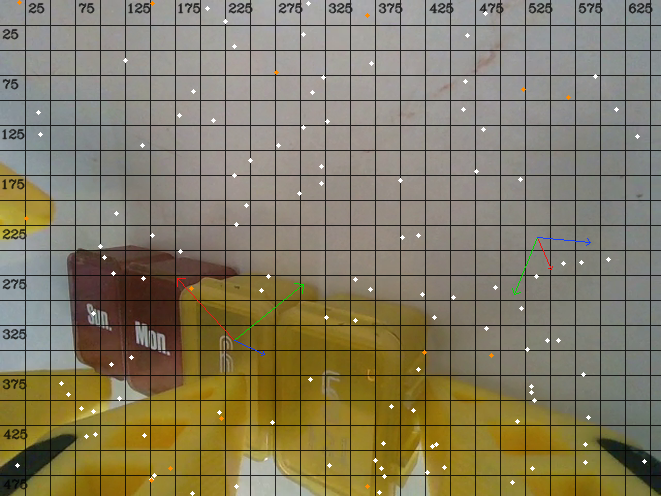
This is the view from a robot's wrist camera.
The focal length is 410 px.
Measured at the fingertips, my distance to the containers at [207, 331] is 0.03 m.
